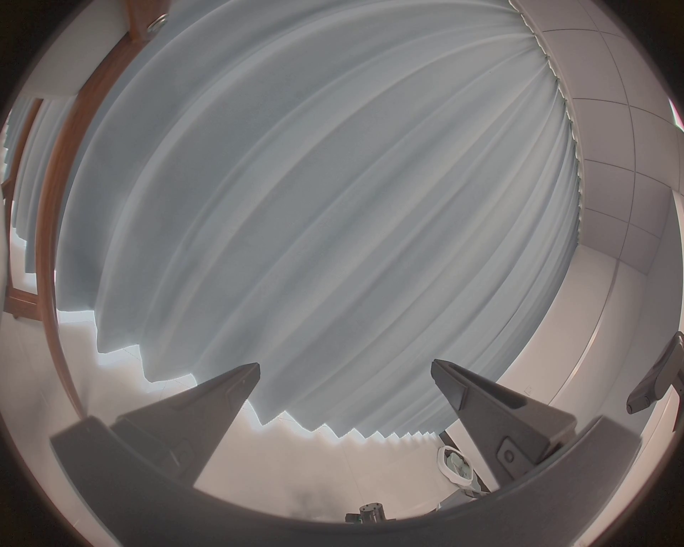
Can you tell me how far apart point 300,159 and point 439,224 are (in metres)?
0.366

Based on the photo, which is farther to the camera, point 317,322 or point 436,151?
point 317,322

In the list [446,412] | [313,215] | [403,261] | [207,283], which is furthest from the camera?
[446,412]

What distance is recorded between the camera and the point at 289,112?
275 mm

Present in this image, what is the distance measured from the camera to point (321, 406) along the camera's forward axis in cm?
61.2

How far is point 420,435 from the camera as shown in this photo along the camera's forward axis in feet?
3.655

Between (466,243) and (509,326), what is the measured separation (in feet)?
2.559

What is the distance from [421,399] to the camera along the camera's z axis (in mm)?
802

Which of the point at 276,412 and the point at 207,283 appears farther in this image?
the point at 276,412

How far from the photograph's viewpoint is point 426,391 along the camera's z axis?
0.783 metres

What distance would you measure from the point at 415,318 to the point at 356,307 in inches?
7.88

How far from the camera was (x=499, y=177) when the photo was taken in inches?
15.74

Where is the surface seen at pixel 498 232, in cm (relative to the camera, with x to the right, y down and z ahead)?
(53.4, -14.0, 51.0)

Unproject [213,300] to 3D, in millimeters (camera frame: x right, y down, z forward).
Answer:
(-276, 56, 341)

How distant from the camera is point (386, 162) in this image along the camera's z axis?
348 millimetres

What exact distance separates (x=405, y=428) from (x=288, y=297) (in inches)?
46.61

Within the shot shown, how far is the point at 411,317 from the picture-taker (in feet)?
1.801

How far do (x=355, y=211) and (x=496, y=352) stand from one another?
1.218 meters

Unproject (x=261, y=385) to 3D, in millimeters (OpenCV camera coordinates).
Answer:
(-282, 387, 544)

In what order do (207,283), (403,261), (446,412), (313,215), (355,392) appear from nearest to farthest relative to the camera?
1. (207,283)
2. (313,215)
3. (403,261)
4. (355,392)
5. (446,412)

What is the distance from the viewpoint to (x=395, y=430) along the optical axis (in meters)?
0.881

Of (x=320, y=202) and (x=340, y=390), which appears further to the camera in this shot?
(x=340, y=390)

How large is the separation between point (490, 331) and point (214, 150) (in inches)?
46.57
